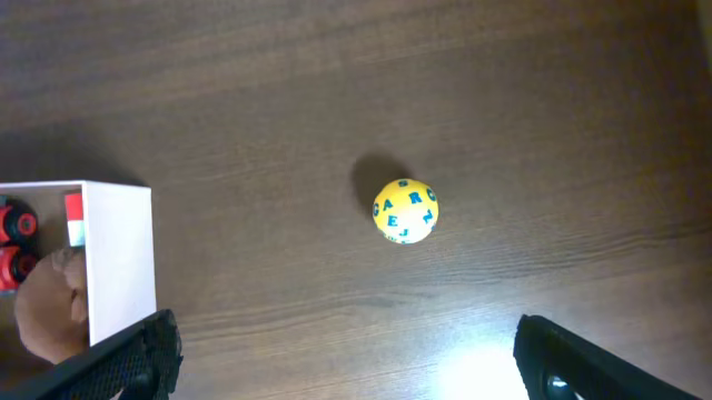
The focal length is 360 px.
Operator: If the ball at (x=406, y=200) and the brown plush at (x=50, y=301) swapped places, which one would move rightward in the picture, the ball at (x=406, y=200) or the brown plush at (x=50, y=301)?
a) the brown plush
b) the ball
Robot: a) the brown plush
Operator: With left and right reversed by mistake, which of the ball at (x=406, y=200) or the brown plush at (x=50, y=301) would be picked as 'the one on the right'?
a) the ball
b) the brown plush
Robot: b) the brown plush
